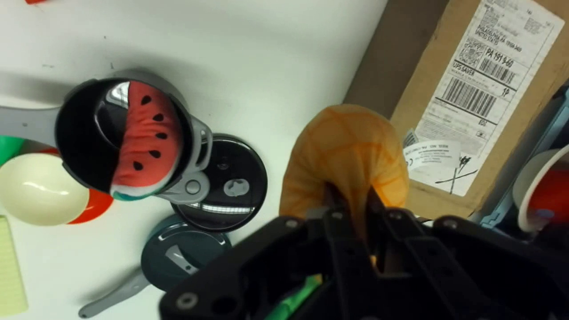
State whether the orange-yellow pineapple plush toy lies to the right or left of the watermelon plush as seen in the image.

Right

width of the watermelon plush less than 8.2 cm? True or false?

True

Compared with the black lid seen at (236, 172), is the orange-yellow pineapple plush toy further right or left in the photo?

Right

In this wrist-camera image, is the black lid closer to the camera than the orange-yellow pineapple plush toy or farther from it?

Farther

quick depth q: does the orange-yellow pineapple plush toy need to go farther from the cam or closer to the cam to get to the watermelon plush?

Farther

